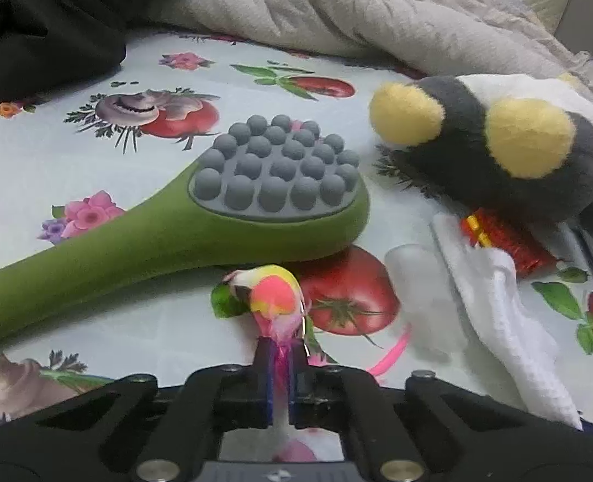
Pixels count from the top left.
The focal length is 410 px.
Depth to the grey quilt at [338, 11], please. No need to be exact. ~19 inches
In terms of distance to the camera, which is greater: the surface at [324, 65] or the black garment at [6, 0]? the surface at [324, 65]
If I drew a straight line from the small feather toy at [274, 295] to the grey quilt at [338, 11], how long would it be? No need to be exact. ~18 inches
Quick one: depth of the small feather toy at [274, 295]? No need to be exact. ~6 inches
